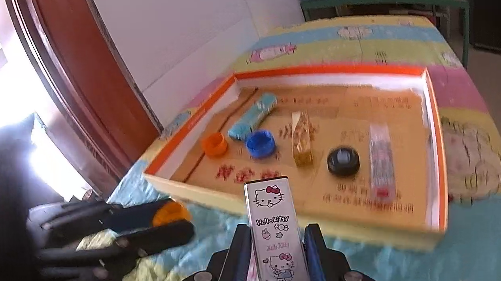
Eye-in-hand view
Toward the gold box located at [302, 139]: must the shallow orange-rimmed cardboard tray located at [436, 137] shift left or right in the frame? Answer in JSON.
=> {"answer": "left"}
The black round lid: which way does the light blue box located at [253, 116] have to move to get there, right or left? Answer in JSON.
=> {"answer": "right"}
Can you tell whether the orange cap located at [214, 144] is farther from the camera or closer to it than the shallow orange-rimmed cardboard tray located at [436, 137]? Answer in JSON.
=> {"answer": "farther"}
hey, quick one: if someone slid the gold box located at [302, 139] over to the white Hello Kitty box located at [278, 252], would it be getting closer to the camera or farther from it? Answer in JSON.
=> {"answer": "closer"}
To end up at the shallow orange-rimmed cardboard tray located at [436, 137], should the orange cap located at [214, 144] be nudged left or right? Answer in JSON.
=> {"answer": "right"}
